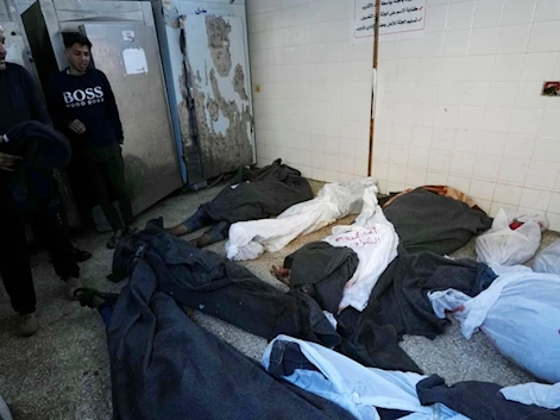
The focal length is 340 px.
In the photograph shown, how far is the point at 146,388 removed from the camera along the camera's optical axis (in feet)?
3.80

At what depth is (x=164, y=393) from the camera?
1.14 meters

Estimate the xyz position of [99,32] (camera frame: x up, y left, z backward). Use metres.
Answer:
(1.22, 1.24, -2.34)

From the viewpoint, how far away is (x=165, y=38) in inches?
111

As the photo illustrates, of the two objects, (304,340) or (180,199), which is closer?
(304,340)

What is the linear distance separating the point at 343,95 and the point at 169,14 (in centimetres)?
159

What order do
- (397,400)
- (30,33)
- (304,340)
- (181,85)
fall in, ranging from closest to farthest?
(397,400) → (304,340) → (30,33) → (181,85)

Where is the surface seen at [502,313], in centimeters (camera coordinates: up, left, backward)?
(-42, -90, -139)

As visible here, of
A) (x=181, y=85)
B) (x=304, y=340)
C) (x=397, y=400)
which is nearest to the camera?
(x=397, y=400)

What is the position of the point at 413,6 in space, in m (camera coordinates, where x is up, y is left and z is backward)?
(1.42, -0.93, -2.39)

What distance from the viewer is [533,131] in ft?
7.21

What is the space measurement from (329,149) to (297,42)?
1004 mm

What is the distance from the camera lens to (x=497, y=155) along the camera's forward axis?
7.77 feet

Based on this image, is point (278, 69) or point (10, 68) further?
point (278, 69)

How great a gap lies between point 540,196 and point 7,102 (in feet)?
10.1

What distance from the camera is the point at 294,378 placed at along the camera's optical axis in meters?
1.22

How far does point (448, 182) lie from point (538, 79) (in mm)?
850

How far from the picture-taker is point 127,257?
1.96 meters

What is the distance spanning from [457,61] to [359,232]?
4.70ft

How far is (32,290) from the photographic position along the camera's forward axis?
1645 mm

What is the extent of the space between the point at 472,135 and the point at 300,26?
1.72 m

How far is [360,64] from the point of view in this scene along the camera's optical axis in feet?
9.13
